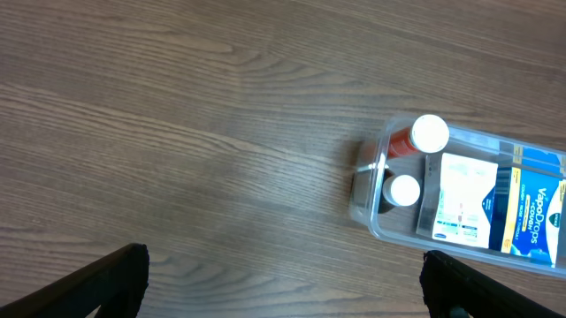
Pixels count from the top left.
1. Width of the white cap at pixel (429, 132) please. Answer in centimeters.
3.4
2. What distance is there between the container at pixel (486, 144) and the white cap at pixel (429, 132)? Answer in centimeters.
12.8
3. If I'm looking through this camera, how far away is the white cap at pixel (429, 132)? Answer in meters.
0.254
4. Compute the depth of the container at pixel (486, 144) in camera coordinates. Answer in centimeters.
32.7
